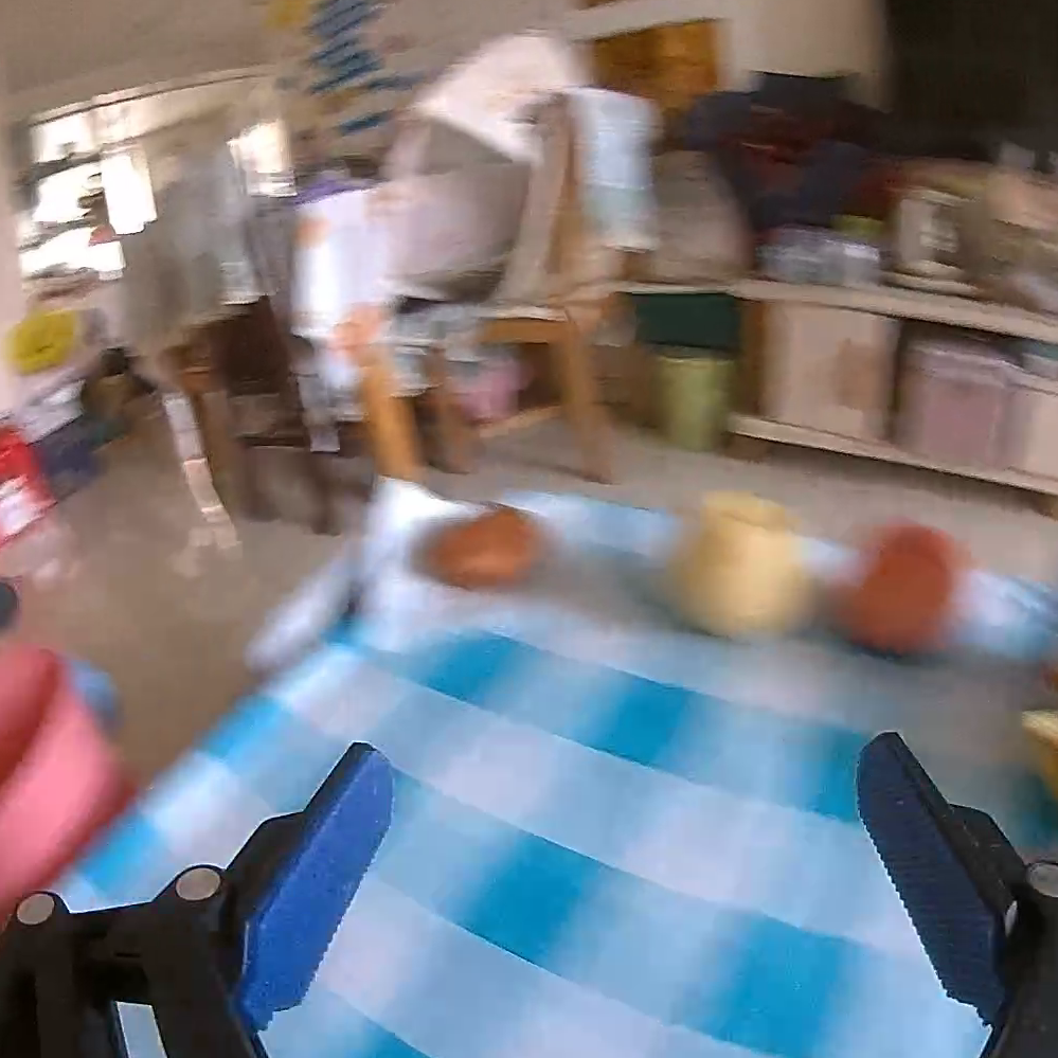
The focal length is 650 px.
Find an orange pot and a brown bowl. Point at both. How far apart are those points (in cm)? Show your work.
Orange pot: at (903, 586), depth ≈ 31.9 cm
Brown bowl: at (485, 543), depth ≈ 42.7 cm
Difference across the image ≈ 24.0 cm
Depth difference = 42.7 - 31.9 = 10.8 cm
Total distance = √(difference across the image² + depth difference²) = √(24.0² + 10.8²) = 26.3 cm
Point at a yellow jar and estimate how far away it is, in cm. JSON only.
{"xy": [745, 570], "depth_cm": 33.7}
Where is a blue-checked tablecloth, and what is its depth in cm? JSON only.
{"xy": [612, 813], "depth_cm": 28.6}
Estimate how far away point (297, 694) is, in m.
0.361
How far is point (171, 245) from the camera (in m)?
1.062
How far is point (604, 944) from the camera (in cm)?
23.1
